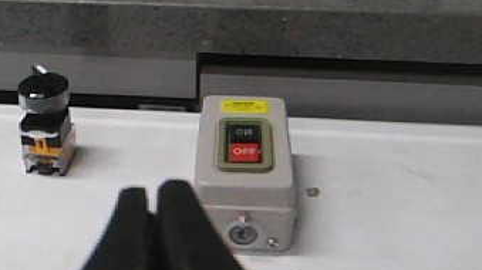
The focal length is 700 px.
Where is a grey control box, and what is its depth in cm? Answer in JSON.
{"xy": [246, 188], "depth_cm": 39.6}
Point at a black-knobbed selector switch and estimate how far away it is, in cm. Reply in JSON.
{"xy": [47, 124], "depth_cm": 47.1}
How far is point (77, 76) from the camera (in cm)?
56.8
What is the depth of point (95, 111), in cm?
56.2
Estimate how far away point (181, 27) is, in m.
0.518
